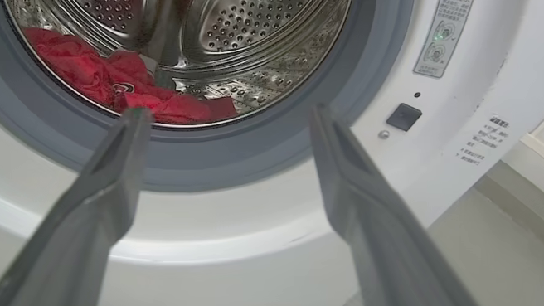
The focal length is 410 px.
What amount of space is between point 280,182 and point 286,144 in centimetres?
4.8

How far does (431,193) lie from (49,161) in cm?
35.1

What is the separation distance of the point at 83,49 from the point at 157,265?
0.785 ft

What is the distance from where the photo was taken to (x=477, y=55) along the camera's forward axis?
323mm

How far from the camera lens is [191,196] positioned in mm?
401

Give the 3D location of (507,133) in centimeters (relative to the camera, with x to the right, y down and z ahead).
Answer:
(20.0, -1.8, 36.1)

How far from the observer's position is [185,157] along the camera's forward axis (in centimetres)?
39.2

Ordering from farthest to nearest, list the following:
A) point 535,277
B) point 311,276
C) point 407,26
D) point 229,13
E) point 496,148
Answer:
point 535,277 → point 229,13 → point 311,276 → point 496,148 → point 407,26

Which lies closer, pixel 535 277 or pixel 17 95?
pixel 17 95

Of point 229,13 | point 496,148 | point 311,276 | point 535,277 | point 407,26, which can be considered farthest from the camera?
point 535,277

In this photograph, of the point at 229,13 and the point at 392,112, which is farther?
the point at 229,13

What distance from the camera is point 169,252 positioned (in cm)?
42.9

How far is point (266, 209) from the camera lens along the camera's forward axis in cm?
42.1

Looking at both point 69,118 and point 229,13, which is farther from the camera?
point 229,13

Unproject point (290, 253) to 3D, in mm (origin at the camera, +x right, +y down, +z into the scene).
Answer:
(18, 100, 435)

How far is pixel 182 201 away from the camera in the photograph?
40.4 centimetres

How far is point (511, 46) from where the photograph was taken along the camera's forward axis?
0.305m

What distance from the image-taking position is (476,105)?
33.8 centimetres

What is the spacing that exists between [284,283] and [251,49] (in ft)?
1.486

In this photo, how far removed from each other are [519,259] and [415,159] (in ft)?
3.986

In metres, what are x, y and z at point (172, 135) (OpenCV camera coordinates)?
(-0.104, -0.018, 0.422)

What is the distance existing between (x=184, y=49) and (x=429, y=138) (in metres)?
0.529

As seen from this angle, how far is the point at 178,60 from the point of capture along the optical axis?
76.9cm
